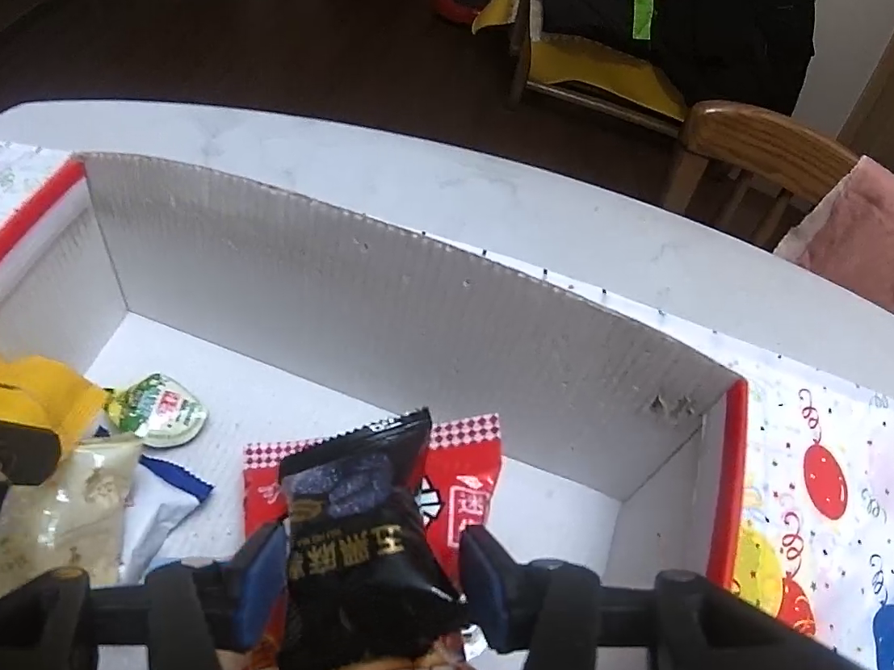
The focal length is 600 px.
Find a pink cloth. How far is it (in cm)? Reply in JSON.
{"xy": [874, 236], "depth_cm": 46.8}
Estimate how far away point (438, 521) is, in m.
0.184
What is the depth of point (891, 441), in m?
0.290
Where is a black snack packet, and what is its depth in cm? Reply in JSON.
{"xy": [371, 589], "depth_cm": 15.0}
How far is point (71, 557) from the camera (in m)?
0.189
